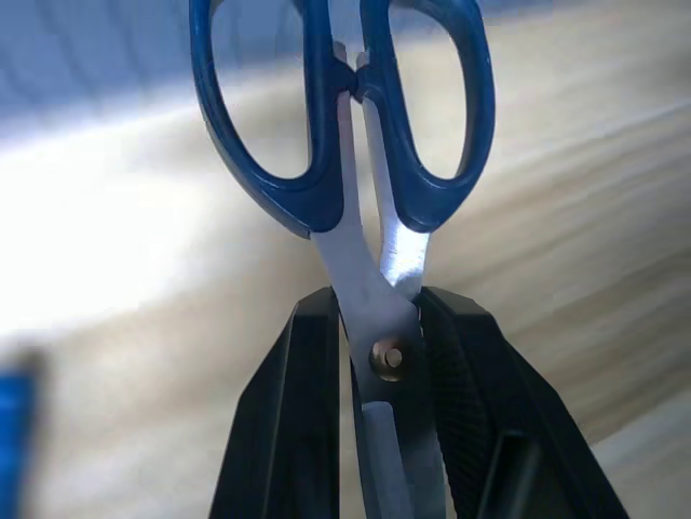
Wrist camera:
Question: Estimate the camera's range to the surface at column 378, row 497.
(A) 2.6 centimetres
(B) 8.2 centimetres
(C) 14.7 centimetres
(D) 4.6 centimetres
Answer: B

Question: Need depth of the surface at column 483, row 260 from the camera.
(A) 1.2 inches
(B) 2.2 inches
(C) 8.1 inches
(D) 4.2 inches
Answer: C

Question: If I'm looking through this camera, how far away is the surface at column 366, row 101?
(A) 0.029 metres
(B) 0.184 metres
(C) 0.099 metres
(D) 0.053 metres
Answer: C

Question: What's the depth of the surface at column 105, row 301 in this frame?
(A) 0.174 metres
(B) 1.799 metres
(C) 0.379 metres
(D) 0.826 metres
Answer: A

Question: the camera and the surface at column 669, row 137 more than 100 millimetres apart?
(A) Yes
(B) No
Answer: A

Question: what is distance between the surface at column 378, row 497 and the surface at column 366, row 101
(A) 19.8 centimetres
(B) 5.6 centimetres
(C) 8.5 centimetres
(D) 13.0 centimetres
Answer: C

